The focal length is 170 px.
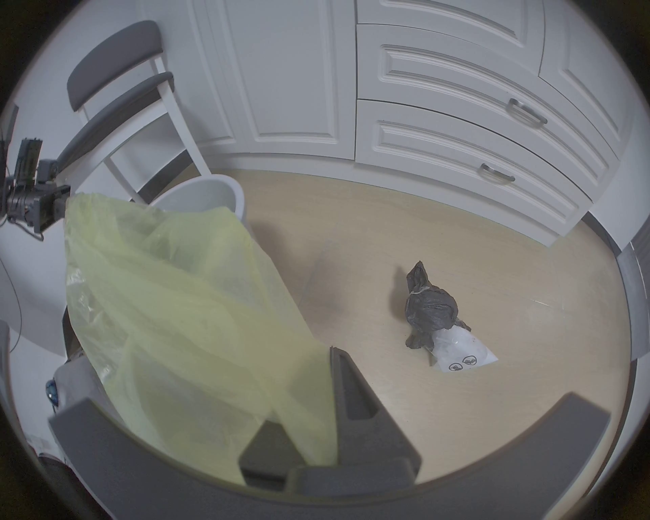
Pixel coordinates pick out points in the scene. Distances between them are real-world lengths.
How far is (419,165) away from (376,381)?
0.525m

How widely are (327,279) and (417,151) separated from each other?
0.405 m

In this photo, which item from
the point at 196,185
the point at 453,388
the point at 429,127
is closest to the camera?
the point at 196,185

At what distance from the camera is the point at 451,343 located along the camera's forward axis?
232mm

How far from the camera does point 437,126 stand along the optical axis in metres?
0.307

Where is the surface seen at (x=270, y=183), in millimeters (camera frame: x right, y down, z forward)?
(-199, -281, 593)

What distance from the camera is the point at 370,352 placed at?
0.296 m

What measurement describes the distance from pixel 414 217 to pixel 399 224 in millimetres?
57

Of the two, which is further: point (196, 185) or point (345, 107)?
point (345, 107)

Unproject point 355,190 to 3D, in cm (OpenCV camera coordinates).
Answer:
(9.8, -22.2, 53.2)

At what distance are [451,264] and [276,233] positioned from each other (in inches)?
17.99

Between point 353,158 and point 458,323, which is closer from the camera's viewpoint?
point 458,323

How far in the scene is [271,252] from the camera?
43.0cm

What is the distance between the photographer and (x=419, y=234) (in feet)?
1.404

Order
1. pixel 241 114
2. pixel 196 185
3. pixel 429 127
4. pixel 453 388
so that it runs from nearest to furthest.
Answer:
pixel 196 185
pixel 453 388
pixel 429 127
pixel 241 114

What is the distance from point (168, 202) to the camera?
0.216 m

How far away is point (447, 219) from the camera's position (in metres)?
0.450

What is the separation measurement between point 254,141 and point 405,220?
568 millimetres

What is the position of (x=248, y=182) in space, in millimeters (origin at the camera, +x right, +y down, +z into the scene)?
(-296, -300, 612)

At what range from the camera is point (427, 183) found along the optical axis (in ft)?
1.481

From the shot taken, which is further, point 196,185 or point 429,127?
point 429,127

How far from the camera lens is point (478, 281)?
0.345 metres

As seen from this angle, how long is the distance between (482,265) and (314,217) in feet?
1.575
